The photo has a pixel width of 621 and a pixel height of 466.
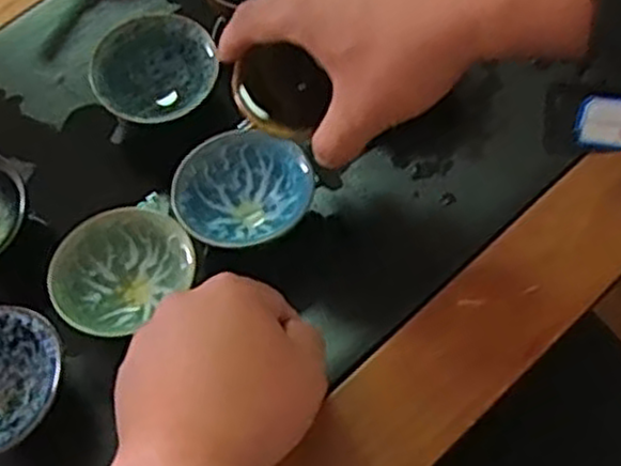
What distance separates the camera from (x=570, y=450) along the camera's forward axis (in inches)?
23.04

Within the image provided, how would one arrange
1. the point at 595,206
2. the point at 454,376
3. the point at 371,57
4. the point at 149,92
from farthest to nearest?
the point at 149,92 → the point at 595,206 → the point at 454,376 → the point at 371,57

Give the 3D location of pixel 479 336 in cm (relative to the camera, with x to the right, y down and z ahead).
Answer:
(9.6, 5.9, 45.9)

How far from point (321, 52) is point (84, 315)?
0.672ft

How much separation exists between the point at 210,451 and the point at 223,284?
0.288 ft

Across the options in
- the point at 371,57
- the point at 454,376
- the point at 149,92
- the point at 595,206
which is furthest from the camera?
the point at 149,92

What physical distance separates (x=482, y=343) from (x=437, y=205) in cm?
9.5

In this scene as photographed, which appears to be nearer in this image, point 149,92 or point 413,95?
point 413,95

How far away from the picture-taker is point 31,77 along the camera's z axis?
0.565 meters

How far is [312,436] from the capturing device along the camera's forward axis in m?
0.436

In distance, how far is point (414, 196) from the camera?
51.0cm

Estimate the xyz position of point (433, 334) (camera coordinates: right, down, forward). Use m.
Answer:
(0.070, 0.058, 0.464)

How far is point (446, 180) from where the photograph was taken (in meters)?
0.516

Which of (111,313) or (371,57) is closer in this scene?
(371,57)

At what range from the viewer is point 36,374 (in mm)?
456

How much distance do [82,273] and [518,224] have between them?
10.47 inches

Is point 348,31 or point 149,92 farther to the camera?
point 149,92

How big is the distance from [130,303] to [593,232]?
11.08 inches

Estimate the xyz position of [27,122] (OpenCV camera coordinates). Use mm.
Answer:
(-197, -77, 553)

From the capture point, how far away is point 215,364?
341 millimetres

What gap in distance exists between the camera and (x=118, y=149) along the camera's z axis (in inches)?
21.89

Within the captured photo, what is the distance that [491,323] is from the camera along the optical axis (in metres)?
0.462

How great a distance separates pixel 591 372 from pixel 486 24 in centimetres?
34.8
